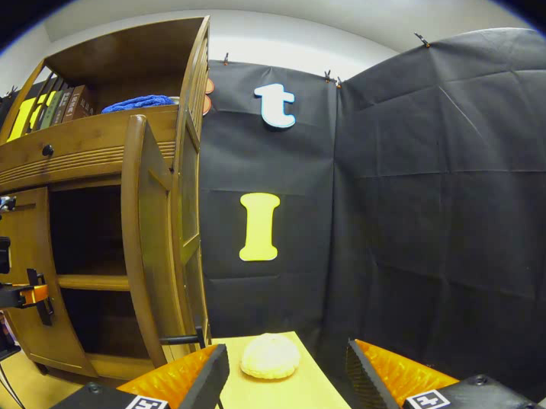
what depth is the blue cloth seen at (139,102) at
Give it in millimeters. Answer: 487 mm
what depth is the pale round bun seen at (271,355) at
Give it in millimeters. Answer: 558 mm
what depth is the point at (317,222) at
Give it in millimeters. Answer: 1215 mm
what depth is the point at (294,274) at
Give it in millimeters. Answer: 1162 mm
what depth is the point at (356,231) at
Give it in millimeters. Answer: 1052 mm
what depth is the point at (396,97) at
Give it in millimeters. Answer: 876 mm
